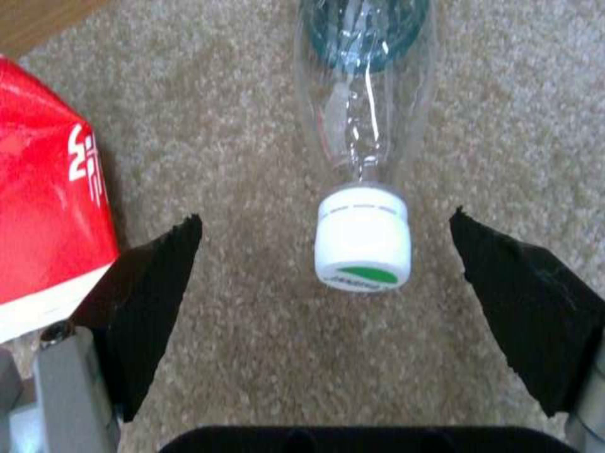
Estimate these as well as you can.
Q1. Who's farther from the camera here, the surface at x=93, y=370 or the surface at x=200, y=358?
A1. the surface at x=200, y=358

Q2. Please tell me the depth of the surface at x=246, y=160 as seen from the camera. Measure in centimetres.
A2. 15.5 cm

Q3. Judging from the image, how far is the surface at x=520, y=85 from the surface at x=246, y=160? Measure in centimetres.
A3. 14.5 cm

